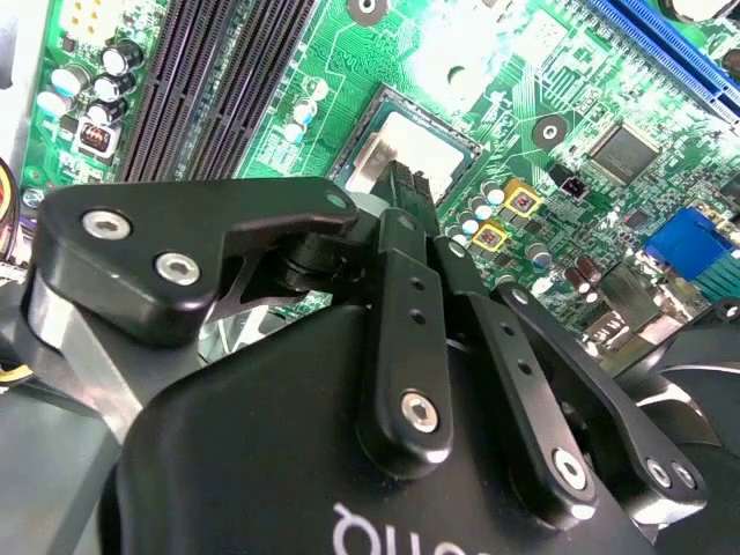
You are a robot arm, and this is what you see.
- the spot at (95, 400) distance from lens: 6.8 centimeters
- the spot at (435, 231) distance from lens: 14.5 centimeters
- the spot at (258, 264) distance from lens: 11.3 centimeters
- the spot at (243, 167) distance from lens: 16.7 centimeters
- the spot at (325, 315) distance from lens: 8.6 centimeters
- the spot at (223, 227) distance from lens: 8.6 centimeters
